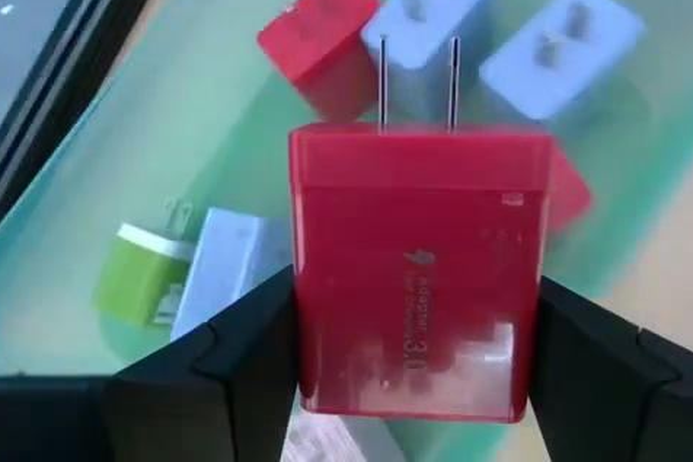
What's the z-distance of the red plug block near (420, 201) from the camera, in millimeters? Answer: 80 mm
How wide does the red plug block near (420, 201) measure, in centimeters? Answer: 4.3 cm
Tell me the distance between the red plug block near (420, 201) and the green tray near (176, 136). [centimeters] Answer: 20.5 cm
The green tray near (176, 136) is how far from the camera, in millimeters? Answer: 250 mm
